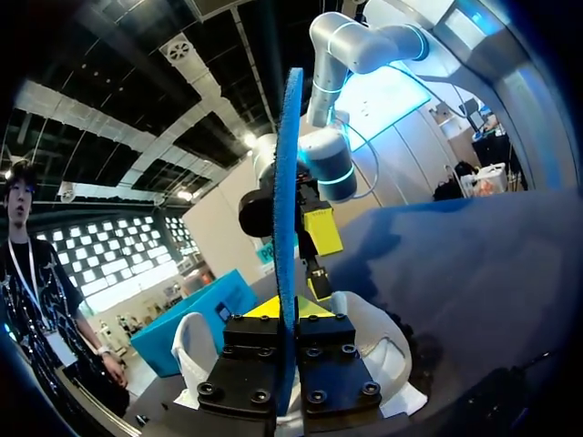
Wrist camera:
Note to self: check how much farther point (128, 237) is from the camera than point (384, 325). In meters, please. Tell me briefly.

Something like 5.77 m.

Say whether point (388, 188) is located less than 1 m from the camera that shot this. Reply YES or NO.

NO.

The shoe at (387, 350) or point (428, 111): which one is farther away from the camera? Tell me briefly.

Farther: point (428, 111)

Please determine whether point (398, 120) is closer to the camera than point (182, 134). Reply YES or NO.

YES.

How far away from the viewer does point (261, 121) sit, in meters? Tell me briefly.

Approximately 6.65 m.

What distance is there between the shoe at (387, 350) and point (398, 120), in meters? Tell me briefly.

It's about 1.96 m.

